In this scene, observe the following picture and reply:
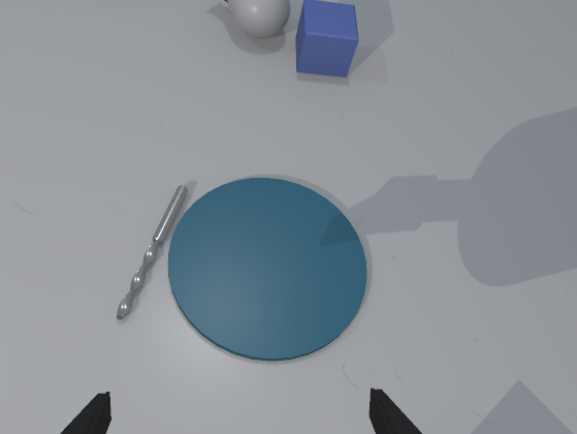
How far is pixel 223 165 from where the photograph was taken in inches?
12.31

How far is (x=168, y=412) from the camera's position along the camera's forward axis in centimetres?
23.8

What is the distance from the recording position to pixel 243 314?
0.263m

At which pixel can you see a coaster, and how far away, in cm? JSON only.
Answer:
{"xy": [266, 269], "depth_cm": 27.8}

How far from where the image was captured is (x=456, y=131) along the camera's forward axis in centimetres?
35.7

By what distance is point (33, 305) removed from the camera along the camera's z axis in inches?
9.96

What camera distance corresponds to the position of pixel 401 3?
421mm

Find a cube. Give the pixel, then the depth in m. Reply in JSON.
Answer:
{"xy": [326, 38], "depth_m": 0.338}

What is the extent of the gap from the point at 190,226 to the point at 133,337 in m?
0.063

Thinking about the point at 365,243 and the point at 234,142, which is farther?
the point at 234,142

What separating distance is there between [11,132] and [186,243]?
4.79 inches

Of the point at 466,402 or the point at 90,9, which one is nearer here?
the point at 466,402

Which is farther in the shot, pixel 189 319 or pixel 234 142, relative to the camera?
pixel 234 142

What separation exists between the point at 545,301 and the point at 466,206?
0.068 metres

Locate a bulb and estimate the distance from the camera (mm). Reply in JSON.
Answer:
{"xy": [253, 3], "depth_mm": 343}

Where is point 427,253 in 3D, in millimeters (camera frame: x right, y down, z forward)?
(77, 20, 304)

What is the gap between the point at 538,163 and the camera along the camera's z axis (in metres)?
0.354

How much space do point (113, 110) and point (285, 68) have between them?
116mm

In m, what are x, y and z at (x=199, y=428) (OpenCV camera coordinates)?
(-0.039, 0.092, 0.237)

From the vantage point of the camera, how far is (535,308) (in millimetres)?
296
